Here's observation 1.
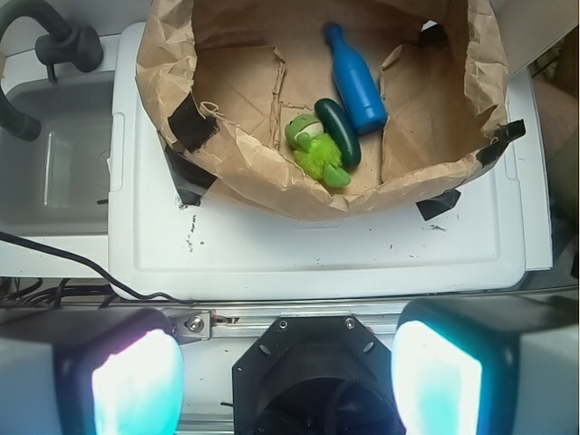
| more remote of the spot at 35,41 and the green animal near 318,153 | The spot at 35,41 |
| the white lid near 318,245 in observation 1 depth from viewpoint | 29 centimeters |
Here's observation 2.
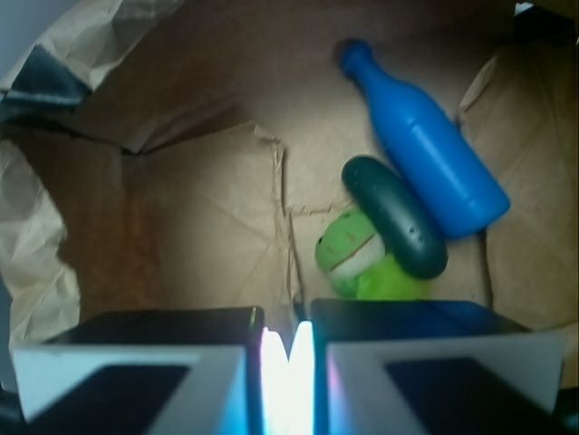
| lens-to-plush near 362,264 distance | 14 centimeters |
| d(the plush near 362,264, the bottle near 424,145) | 6 centimeters |
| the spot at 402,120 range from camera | 14 centimeters |
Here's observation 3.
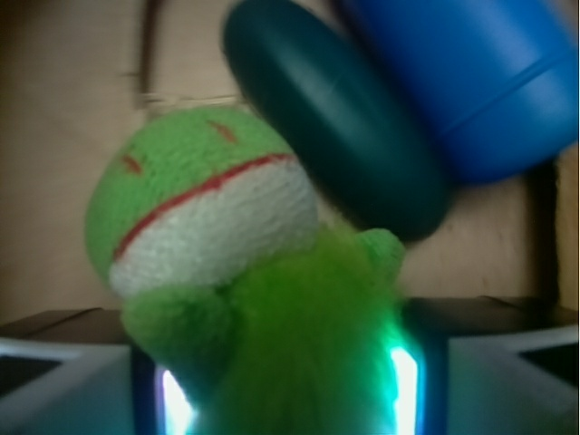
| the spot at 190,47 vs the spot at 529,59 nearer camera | The spot at 529,59 |
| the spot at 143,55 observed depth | 8 centimeters |
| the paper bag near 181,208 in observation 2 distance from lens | 19 centimeters |
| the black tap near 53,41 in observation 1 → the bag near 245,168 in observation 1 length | 28 centimeters |
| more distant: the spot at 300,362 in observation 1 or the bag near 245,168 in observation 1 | The spot at 300,362 in observation 1 |
